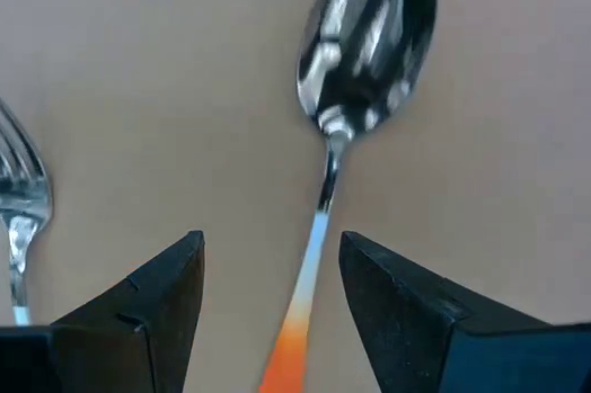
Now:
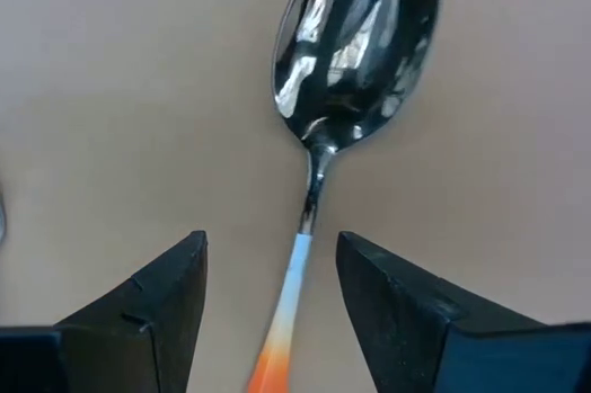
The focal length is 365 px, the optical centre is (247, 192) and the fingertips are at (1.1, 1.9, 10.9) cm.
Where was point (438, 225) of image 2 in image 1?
[442, 210]
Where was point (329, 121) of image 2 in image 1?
[345, 111]
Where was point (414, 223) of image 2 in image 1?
[421, 208]
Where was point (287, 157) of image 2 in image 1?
[306, 144]
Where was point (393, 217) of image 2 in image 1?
[399, 203]
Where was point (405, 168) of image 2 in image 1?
[412, 155]
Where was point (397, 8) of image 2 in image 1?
[402, 8]
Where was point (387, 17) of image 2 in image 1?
[395, 15]
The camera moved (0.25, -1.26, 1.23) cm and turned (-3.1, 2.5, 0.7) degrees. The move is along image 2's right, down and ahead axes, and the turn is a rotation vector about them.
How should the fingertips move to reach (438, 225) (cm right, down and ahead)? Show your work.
In image 1: (442, 210)
Lens distortion: small
With the camera's turn undone = (442, 210) rotated by (3.1, -2.5, -0.7) degrees = (422, 188)
Disparity in y = 188 − 225 = -37 px
Pixels from centre = 188 − 192 = -4 px
Depth = (focal length × move down − pixels from centre × move ahead) ÷ disparity = (365 × (-1.26) − (-4) × 1.23) ÷ (-37) = (-459.9 − (-4.92)) ÷ (-37) = -454.98 ÷ (-37) = 12.3 cm
Right of the camera = (x − centre x) × depth ÷ focal length = (438 − 247) × 12.3 ÷ 365 = 6.4 cm
Down from the camera = (y − centre y) × depth ÷ focal length = (225 − 192) × 12.3 ÷ 365 = 1.1 cm
From the fingertips = (right, down, depth) − fingertips = (6.4, 1.1, 12.3) − (1.1, 1.9, 10.9) = (5.3, -0.8, 1.4) cm
Between the fingers? no
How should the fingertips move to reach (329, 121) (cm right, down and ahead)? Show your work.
In image 1: (345, 111)
Lens distortion: small
With the camera's turn undone = (345, 111) rotated by (3.1, -2.5, -0.7) degrees = (328, 90)
Disparity in y = 90 − 121 = -31 px
Pixels from centre = 90 − 192 = -102 px
Depth = (focal length × move down − pixels from centre × move ahead) ÷ disparity = (365 × (-1.26) − (-102) × 1.23) ÷ (-31) = (-459.9 − (-125.46)) ÷ (-31) = -334.44 ÷ (-31) = 10.8 cm
Right of the camera = (x − centre x) × depth ÷ focal length = (329 − 247) × 10.8 ÷ 365 = 2.4 cm
Down from the camera = (y − centre y) × depth ÷ focal length = (121 − 192) × 10.8 ÷ 365 = -2.1 cm
From the fingertips = (right, down, depth) − fingertips = (2.4, -2.1, 10.8) − (1.1, 1.9, 10.9) = (1.3, -4.0, -0.1) cm
Between the fingers? no
